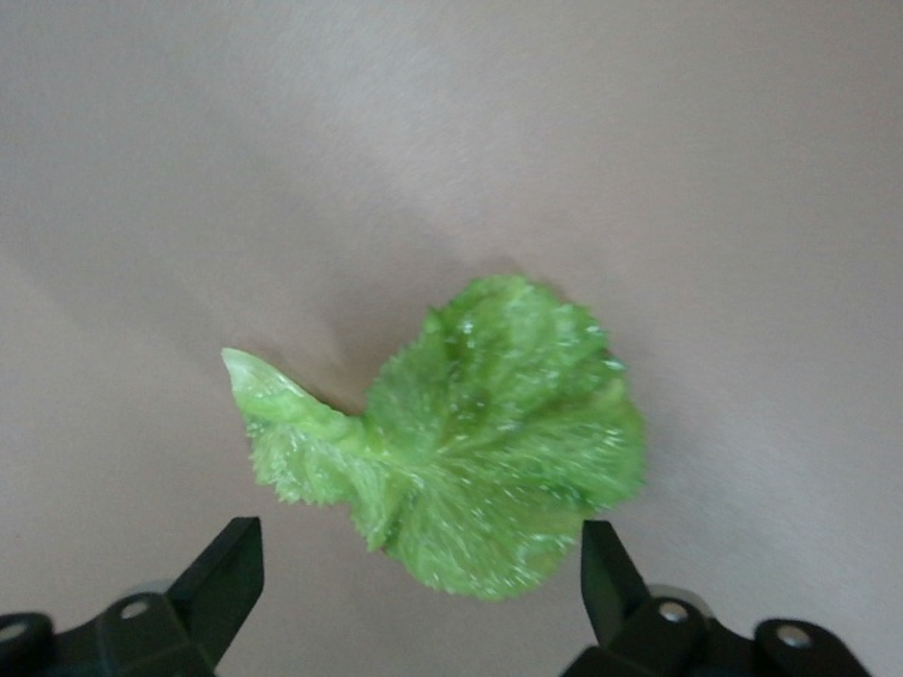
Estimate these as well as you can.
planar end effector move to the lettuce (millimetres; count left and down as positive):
(-14, -20)
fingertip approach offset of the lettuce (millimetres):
55
